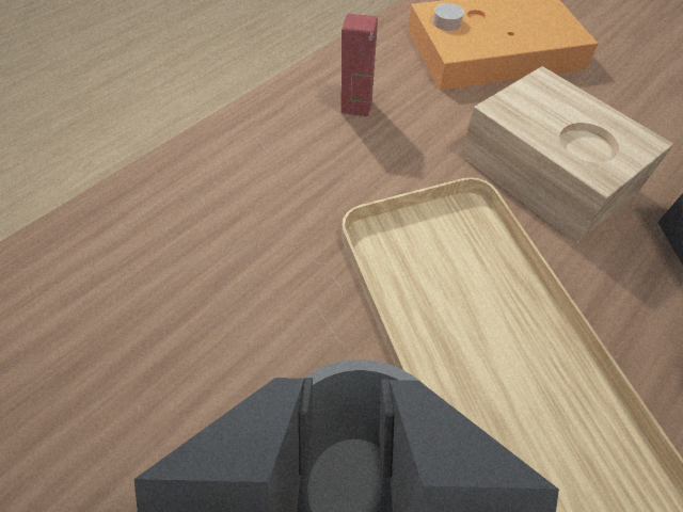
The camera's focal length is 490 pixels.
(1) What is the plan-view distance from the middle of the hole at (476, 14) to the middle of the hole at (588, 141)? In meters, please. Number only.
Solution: 0.178
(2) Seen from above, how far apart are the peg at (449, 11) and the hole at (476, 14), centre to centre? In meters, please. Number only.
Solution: 0.029
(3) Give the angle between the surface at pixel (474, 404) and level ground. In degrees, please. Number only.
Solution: 0
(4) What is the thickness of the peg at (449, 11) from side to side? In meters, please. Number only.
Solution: 0.024
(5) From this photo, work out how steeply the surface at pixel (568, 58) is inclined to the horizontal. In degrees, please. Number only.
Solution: 90
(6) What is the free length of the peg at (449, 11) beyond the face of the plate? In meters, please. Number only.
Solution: 0.010
